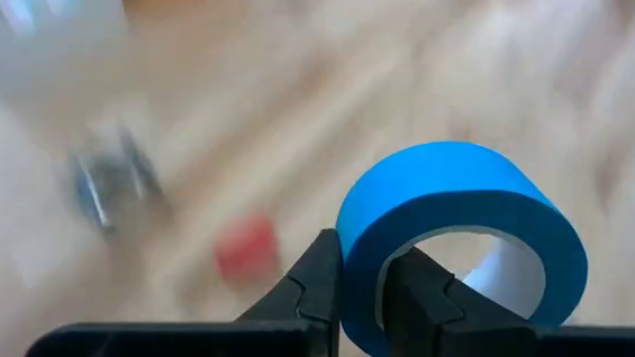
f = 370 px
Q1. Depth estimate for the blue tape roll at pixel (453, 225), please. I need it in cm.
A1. 7.5 cm.

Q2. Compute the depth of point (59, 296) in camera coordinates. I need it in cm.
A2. 21.3 cm.

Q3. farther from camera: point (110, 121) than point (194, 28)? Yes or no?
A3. No.

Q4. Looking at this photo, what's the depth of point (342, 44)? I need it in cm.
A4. 33.2 cm.

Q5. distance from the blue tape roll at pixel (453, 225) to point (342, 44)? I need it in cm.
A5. 28.8 cm.

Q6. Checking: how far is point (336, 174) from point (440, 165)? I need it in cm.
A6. 19.1 cm.

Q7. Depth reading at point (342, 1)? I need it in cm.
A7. 35.9 cm.

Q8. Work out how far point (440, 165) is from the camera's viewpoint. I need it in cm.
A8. 8.0 cm.

